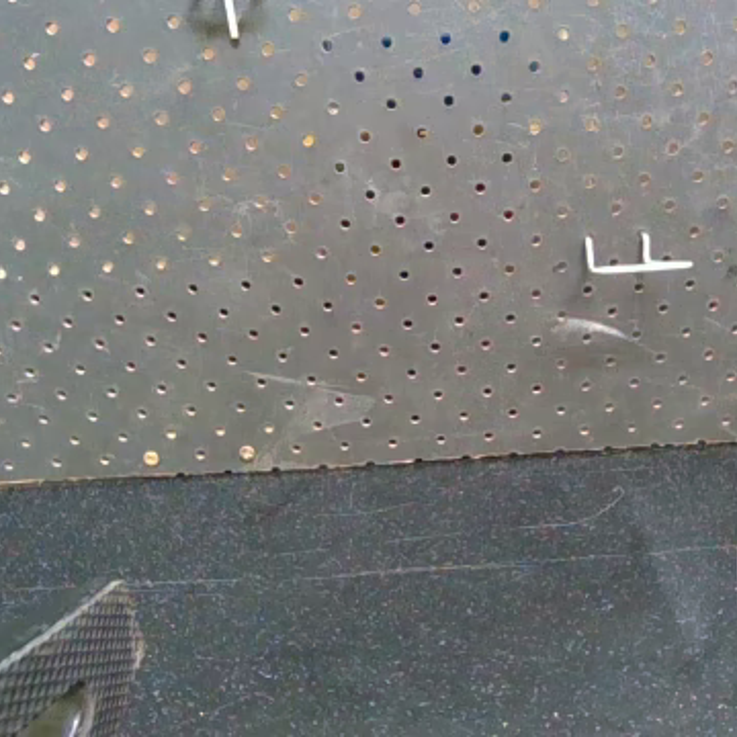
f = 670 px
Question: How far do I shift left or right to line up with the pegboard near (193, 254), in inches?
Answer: left: 5.3

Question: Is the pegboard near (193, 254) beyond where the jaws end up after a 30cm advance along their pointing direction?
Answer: No.

